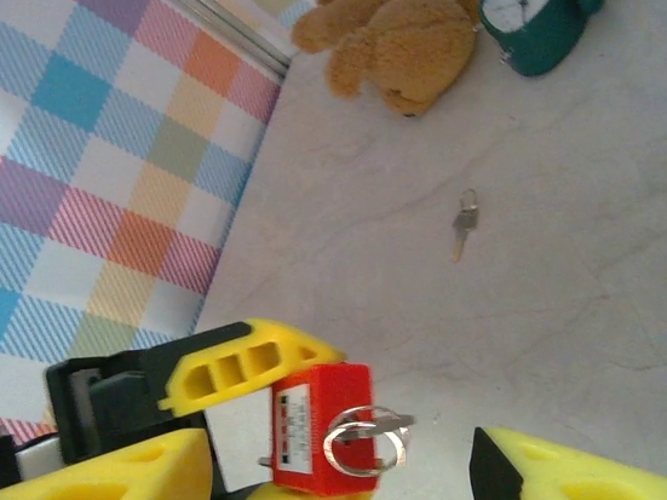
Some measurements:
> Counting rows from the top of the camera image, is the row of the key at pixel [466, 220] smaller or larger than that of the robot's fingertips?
The row number is smaller for the key at pixel [466, 220].
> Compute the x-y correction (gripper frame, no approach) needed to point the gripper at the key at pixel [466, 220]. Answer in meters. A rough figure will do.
Aligning the claw with the key at pixel [466, 220] in the gripper frame takes 0.12 m right and 0.08 m down.
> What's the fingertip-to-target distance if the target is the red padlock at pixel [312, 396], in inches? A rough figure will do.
About 2 in.
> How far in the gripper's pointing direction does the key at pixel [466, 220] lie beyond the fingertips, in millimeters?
349 mm more.
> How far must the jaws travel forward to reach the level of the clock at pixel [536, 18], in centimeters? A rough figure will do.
37 cm in the pointing direction.
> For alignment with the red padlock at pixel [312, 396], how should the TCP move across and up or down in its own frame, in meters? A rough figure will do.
Shift 0.01 m left and 0.03 m down.
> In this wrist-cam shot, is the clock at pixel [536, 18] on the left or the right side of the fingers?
From what I can see, right.
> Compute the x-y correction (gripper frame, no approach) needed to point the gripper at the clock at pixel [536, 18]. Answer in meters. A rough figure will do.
Move the gripper 0.16 m right and 0.09 m up.
